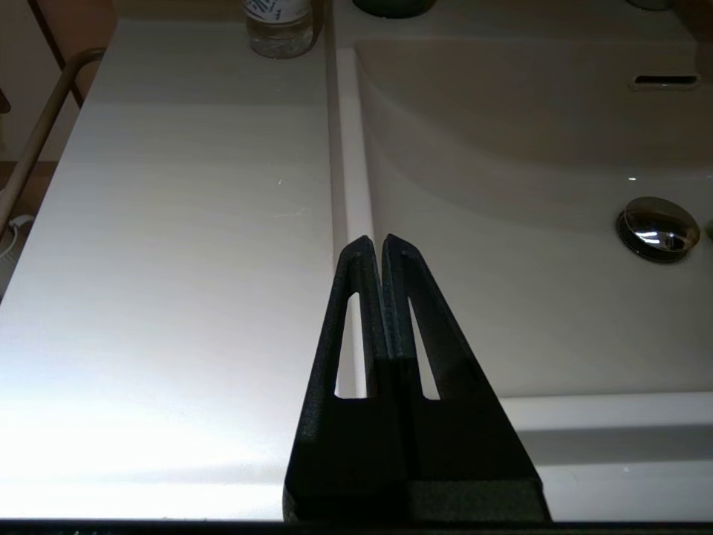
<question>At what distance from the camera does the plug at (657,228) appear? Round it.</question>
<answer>about 0.46 m</answer>
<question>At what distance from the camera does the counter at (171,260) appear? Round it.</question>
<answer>about 0.32 m</answer>
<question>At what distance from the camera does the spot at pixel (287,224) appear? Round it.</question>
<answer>about 0.35 m</answer>
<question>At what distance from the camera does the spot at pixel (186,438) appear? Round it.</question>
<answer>about 0.25 m</answer>
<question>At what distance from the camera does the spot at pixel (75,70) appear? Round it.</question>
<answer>about 0.46 m</answer>
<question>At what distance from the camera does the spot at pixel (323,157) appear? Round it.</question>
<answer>about 0.40 m</answer>
